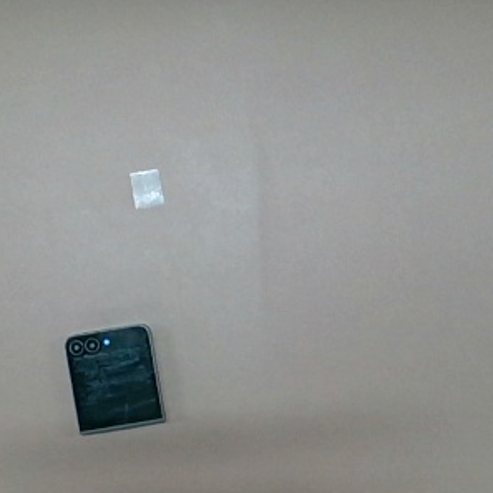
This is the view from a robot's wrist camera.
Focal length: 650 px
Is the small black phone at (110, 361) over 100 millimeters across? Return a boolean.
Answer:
False
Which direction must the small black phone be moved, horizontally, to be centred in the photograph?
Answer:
Right.
